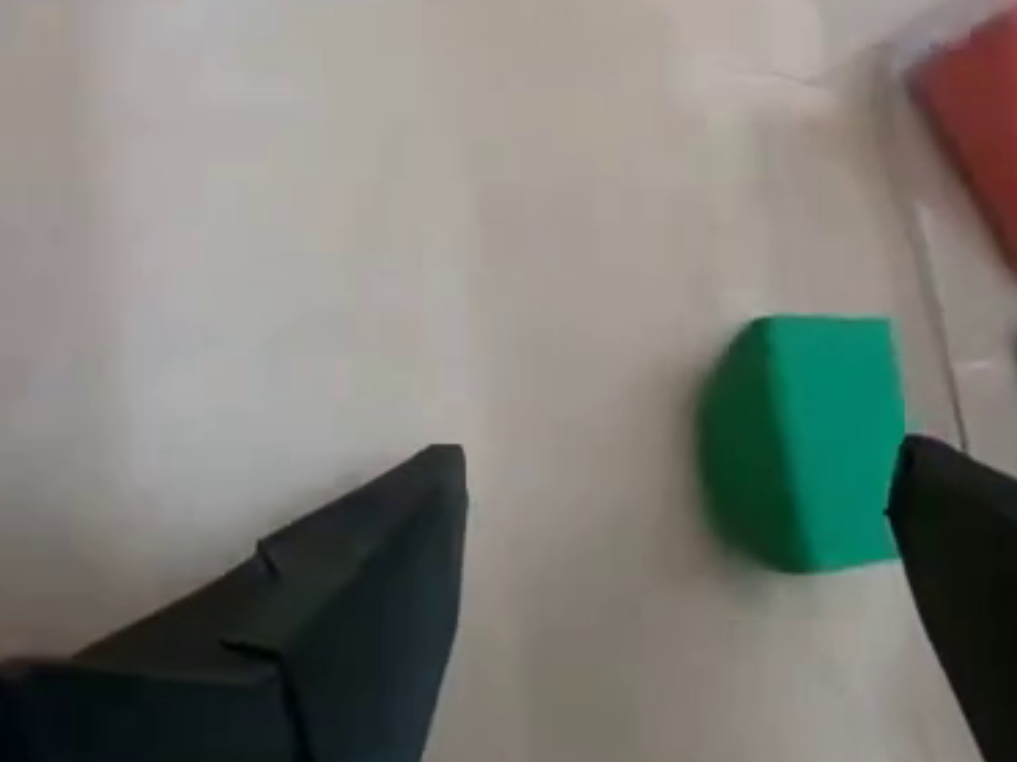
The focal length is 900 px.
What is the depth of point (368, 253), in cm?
12.3
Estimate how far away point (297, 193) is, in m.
0.120
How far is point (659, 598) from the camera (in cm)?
13.6
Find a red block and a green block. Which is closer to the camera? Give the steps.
Red block: at (990, 89), depth: about 19.2 cm
Green block: at (801, 396), depth: about 13.7 cm
Compare the depths: 13.7 < 19.2
Answer: green block
